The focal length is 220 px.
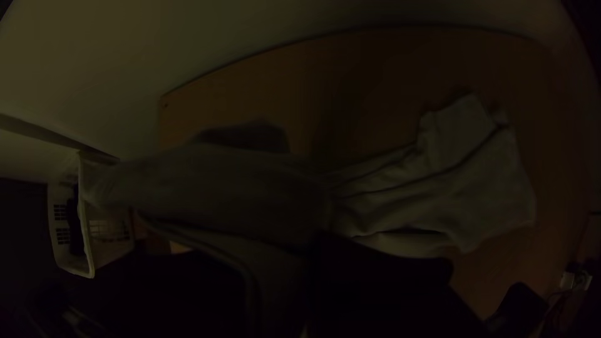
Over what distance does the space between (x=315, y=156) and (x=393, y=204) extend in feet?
0.399

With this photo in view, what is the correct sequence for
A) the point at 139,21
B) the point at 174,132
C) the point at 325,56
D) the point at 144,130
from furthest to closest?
the point at 144,130 → the point at 174,132 → the point at 325,56 → the point at 139,21

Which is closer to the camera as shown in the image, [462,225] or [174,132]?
[462,225]

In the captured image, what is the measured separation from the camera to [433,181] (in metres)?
0.245

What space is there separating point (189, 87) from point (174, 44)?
0.104 metres

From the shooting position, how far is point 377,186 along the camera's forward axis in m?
0.263

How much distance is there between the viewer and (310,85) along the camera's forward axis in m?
0.311

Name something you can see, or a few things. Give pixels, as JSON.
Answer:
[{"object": "t-shirt", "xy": [232, 188]}]

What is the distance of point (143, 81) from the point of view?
318 millimetres

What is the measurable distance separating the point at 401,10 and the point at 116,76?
53.6 cm

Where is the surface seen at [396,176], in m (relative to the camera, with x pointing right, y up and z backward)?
(0.143, -0.006, -0.258)

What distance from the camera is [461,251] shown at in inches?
8.87

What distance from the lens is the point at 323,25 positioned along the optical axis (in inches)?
12.12

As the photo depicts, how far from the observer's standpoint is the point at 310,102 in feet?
1.008

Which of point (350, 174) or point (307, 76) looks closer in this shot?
point (350, 174)

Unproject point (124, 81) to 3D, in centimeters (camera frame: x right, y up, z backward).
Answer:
(-30.5, 17.1, -29.6)

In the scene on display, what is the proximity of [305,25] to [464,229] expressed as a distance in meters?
0.409

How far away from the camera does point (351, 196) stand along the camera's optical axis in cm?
27.0
